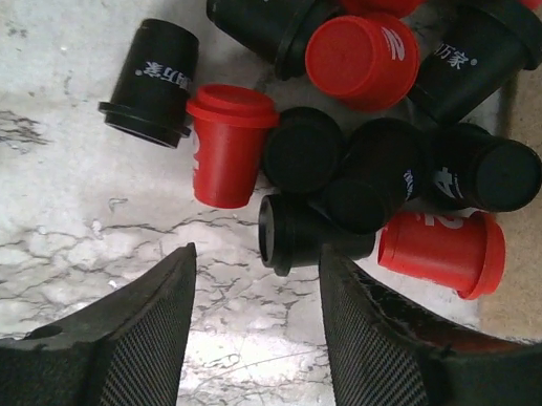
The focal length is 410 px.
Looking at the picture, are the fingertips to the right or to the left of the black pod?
right
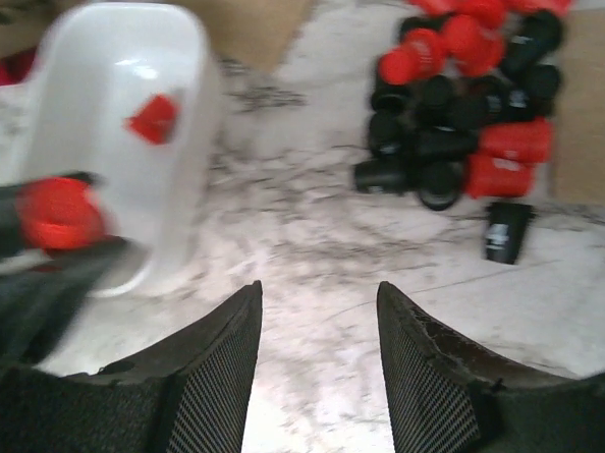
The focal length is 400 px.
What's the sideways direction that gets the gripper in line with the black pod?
right
